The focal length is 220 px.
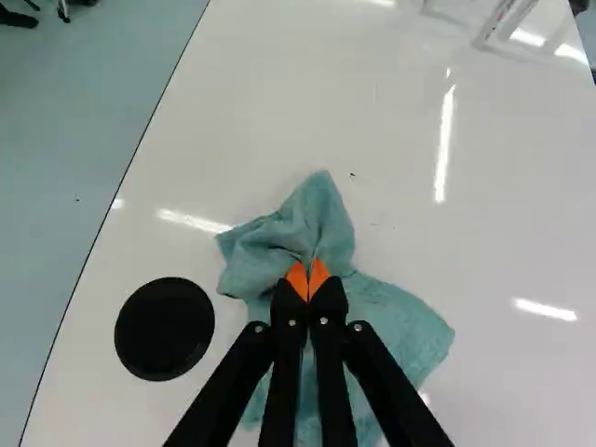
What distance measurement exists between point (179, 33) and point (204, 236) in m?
1.708

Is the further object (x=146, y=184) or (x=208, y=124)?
(x=208, y=124)

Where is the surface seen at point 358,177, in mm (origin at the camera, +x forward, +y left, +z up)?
(255, -60, 63)

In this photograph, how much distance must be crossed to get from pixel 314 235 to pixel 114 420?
0.777ft

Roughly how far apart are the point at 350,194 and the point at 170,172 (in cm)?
20.2

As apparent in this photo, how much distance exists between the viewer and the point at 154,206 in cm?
23.6

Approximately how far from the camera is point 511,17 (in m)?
0.307

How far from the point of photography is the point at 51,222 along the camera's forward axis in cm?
97.3

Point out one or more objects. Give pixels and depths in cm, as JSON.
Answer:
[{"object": "towel", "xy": [396, 320], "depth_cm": 20.3}, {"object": "tabletop", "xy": [278, 102], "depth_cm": 27.7}, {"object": "round black disc", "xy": [165, 328], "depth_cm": 20.3}]

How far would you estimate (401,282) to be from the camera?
0.742ft

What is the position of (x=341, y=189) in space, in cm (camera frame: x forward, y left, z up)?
(25.0, -3.8, 4.8)

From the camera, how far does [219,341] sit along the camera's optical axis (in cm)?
20.5

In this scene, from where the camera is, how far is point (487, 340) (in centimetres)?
21.5

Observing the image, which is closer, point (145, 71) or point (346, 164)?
point (346, 164)

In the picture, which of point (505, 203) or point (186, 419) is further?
point (505, 203)

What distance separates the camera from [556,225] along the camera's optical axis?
0.251 meters

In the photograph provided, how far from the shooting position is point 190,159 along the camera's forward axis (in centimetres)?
25.2

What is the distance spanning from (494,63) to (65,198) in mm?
1557
